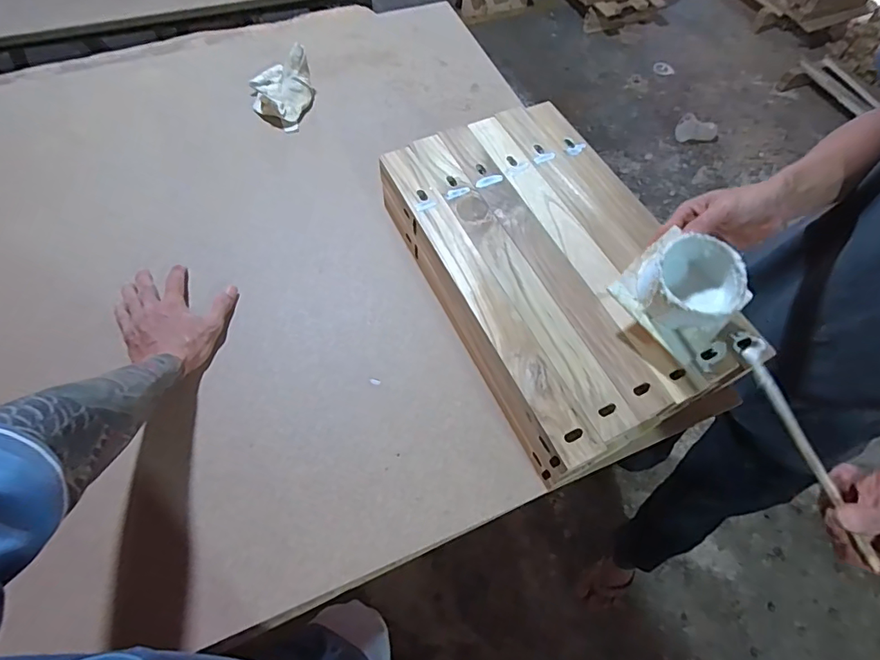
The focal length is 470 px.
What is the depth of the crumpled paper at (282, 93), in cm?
77.5
